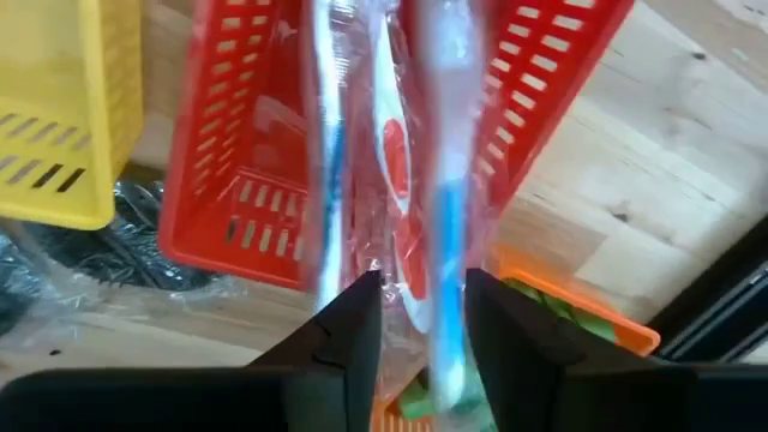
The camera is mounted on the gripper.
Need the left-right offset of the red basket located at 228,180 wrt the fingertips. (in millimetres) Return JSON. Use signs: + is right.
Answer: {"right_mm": -83}
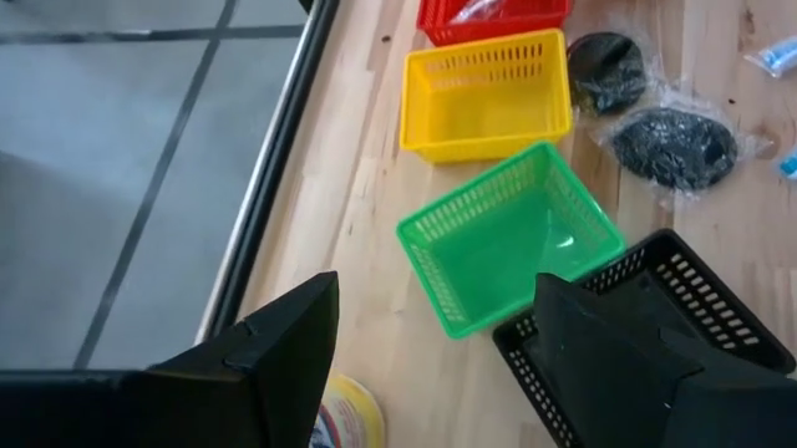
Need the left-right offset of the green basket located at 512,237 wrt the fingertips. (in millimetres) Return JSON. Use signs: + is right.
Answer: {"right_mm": 93}
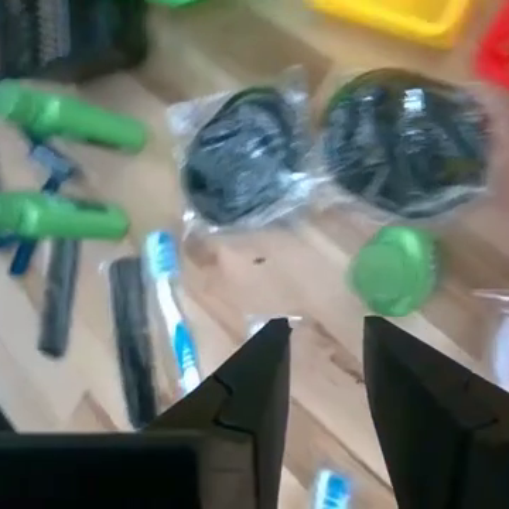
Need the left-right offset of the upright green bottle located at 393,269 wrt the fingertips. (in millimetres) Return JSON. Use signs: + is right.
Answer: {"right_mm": 28}
